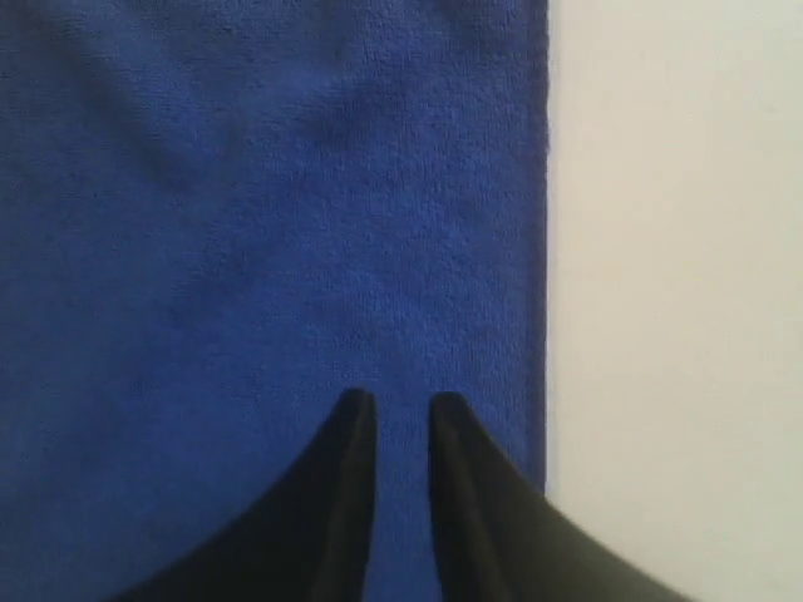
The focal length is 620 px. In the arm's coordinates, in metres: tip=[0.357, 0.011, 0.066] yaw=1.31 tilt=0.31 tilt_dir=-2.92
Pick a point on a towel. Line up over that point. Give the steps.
Towel: at (251, 226)
Where the gripper would land: (423, 368)
Error right in the image ≈ -0.052 m
Error up in the image ≈ 0.039 m
Image right, in the arm's axes = (cos(yaw), sin(yaw)) = (cos(1.31), sin(1.31)) = (0.258, 0.966)
Image up, in the arm's axes = (-sin(yaw), cos(yaw)) = (-0.966, 0.258)
Move = error right × image right + error up × image up = -0.052 × (0.258, 0.966) + 0.039 × (-0.966, 0.258) = (-0.051, -0.040) m
Target = tip + move = (0.357, 0.011) + (-0.051, -0.040) = (0.306, -0.029) m
Length of the move = √((-0.051)² + (-0.040)²) = 0.065 m
Already lined up (within 0.02 m)? 0.065 ≥ 0.02, so no
